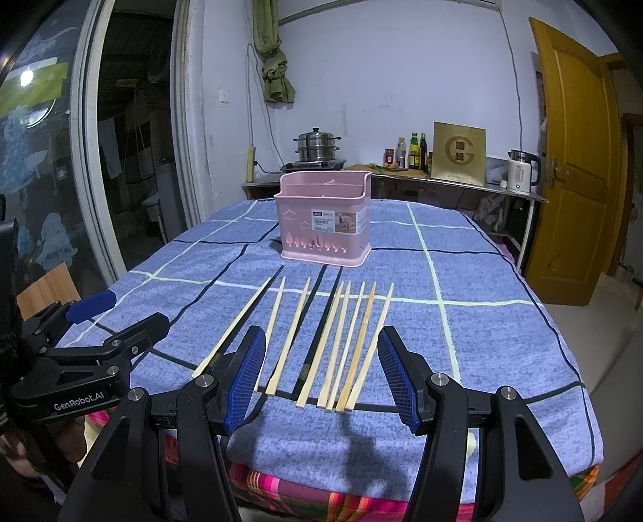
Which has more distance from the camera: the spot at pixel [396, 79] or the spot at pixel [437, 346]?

the spot at pixel [396, 79]

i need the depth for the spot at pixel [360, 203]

approx. 34.8 centimeters

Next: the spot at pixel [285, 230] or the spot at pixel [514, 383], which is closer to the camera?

the spot at pixel [514, 383]

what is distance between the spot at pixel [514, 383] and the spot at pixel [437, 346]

approx. 9.6 centimeters

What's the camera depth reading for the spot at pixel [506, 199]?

approx. 121.0 centimeters

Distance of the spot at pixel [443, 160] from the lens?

approx. 107.2 centimeters

